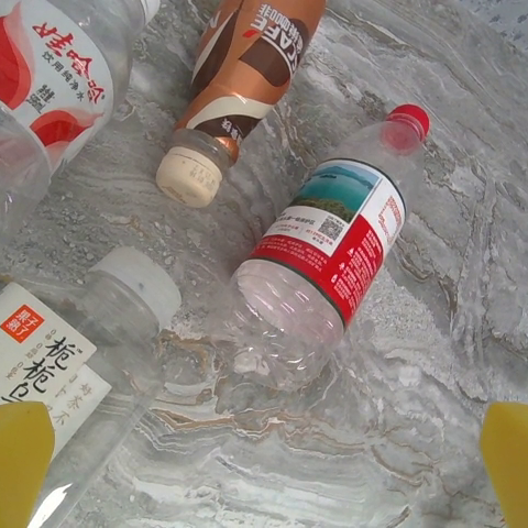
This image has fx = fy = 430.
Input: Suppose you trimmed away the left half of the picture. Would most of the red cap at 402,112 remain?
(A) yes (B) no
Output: A
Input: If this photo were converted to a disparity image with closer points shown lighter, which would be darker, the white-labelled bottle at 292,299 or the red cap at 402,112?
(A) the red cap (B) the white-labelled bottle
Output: A
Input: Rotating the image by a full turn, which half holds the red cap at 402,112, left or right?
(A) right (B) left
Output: A
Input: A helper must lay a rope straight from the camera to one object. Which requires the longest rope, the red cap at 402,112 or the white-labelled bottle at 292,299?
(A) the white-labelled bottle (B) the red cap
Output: B
